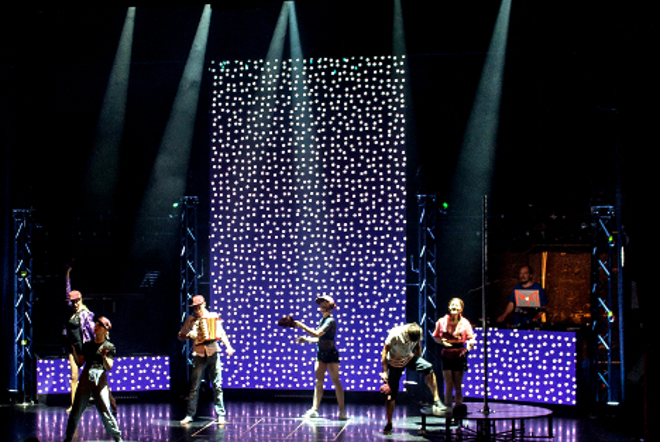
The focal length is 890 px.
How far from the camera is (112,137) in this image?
53.7 feet

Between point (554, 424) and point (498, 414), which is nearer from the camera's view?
point (498, 414)

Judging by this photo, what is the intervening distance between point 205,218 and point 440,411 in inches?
262

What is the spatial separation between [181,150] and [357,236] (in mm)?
3917

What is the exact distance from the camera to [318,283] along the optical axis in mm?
14770

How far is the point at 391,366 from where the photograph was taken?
1104 centimetres

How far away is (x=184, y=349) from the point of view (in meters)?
14.5

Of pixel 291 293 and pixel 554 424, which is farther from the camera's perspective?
pixel 291 293

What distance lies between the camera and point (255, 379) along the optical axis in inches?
577

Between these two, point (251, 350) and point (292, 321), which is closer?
point (292, 321)

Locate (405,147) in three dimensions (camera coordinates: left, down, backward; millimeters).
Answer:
(-1273, -1240, -15338)

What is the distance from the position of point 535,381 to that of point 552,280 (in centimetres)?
362

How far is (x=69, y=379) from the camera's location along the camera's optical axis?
14020mm

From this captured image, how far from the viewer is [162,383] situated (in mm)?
14403

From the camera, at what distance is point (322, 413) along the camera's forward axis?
520 inches

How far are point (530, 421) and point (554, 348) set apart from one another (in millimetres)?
1429

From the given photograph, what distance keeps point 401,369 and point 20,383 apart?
6841 mm

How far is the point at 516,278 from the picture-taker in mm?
16772

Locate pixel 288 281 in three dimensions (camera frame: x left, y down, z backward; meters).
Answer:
(0.69, 1.01, -14.84)

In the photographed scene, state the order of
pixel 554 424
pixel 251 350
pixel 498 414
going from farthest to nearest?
pixel 251 350, pixel 554 424, pixel 498 414

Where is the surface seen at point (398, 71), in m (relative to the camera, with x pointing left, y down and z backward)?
(-1.09, -2.40, -14.58)

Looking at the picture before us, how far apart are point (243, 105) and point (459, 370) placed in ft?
19.9

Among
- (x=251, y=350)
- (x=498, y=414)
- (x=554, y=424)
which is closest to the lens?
(x=498, y=414)
